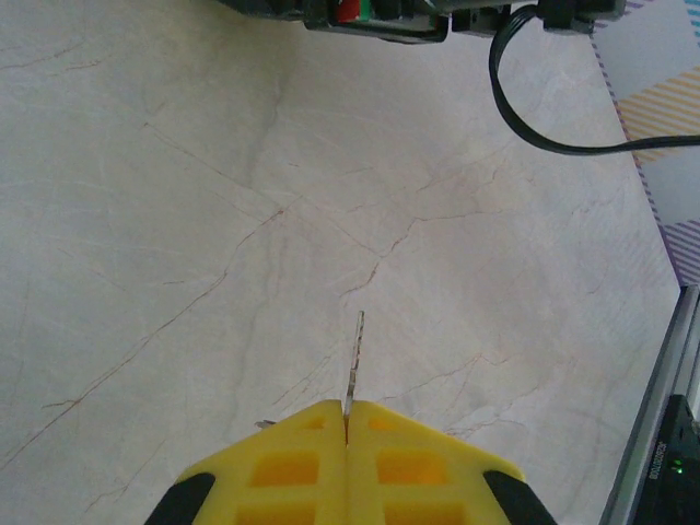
**Question:** Can you see whether the point at 275,287 or the point at 80,424 is farther from the camera?
**Answer:** The point at 275,287.

**Question:** I'm trying to tell which is farther from the camera, the point at 544,356 or the point at 106,108.
**Answer:** The point at 544,356.

**Question:** Now determine: the point at 98,221 or the point at 522,61, which is farther from the camera?
**Answer:** The point at 522,61.

**Question:** The point at 563,205 — depth?
**Answer:** About 34.9 cm.

